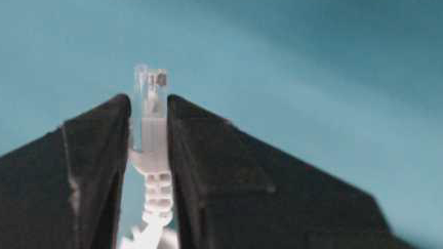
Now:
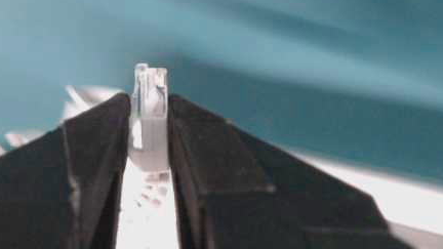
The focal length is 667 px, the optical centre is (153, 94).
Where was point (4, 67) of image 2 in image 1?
hidden
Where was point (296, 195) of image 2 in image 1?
on the gripper
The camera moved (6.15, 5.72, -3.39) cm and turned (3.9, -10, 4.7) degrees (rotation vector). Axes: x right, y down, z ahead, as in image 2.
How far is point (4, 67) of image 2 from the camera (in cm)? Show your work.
Same point in image 1: hidden, so can't triangulate
Depth by eye ≈ 29.2 cm
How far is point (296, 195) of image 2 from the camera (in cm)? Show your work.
Same point in image 1: it moves with the camera, so can't triangulate
Depth by eye ≈ 8.7 cm
